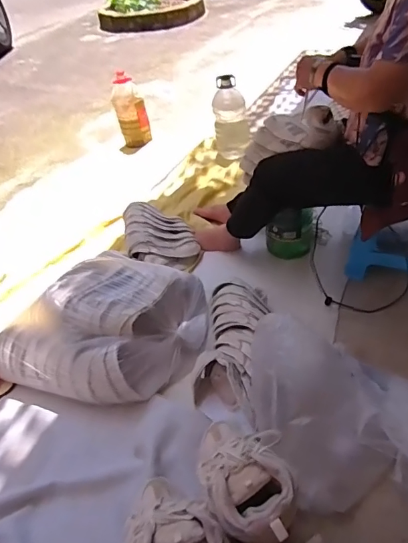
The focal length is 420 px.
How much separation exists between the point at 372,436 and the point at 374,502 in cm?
13.5

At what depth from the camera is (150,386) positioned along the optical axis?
3.522ft

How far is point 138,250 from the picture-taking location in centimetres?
147.6

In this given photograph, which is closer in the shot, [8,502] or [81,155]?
[8,502]

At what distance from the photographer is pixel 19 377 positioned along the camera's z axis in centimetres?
114.6

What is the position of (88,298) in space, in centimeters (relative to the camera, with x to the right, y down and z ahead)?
(-28.7, 7.4, 111.8)

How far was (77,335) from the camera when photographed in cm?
108.8

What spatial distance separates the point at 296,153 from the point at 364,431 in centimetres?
78.9

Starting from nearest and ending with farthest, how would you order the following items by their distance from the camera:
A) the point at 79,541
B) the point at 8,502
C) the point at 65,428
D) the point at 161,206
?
the point at 79,541 → the point at 8,502 → the point at 65,428 → the point at 161,206

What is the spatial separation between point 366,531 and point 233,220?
973mm

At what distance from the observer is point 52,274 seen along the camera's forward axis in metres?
1.632

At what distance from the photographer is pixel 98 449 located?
103.4 cm

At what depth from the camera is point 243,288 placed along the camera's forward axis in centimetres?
120.2

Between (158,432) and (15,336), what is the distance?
1.598 ft

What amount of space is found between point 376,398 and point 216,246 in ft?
2.738

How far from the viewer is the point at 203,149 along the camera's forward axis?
7.333ft

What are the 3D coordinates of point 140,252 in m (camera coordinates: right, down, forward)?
(-0.207, -0.055, 1.475)

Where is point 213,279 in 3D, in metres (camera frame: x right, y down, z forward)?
(0.038, 0.032, 1.443)

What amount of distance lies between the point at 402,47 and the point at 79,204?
173.3 cm

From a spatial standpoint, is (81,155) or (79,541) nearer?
(79,541)

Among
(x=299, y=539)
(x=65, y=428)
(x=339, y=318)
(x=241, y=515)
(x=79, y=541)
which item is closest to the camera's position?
(x=241, y=515)

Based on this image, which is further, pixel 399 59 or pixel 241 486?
pixel 399 59

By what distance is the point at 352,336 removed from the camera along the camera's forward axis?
1159mm
